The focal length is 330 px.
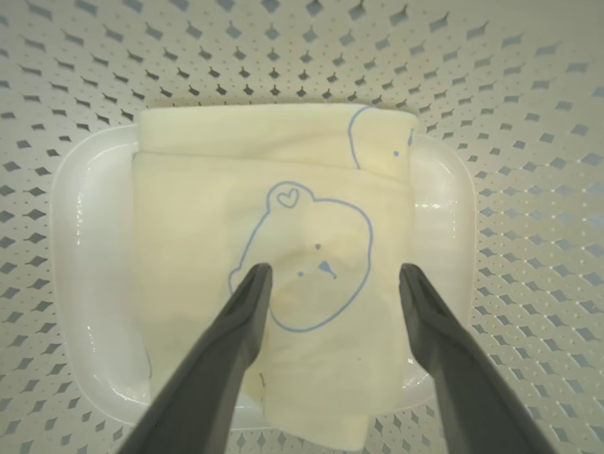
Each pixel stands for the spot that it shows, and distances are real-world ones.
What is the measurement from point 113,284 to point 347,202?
141 millimetres

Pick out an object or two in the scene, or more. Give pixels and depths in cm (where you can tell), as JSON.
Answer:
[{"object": "clothes", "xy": [284, 172], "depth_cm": 14.0}, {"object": "basket", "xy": [5, 89]}]

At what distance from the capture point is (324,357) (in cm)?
14.0

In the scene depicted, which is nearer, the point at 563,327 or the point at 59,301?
the point at 563,327

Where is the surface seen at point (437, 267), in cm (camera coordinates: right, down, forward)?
(7.7, 2.3, 17.9)

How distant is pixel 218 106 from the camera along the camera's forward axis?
0.505ft

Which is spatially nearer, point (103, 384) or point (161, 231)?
point (161, 231)

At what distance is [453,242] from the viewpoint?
0.567 ft

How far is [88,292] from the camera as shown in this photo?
192mm

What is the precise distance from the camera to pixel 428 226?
0.181 meters

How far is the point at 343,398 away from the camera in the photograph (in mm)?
142

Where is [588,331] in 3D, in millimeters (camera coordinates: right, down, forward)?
(108, 40, 111)

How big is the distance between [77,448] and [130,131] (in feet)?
0.569

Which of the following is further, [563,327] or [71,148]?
[71,148]

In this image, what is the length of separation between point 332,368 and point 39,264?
165 millimetres

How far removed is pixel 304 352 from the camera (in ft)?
0.462

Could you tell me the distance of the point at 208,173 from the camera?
0.146 m

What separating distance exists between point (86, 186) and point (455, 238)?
0.650 feet
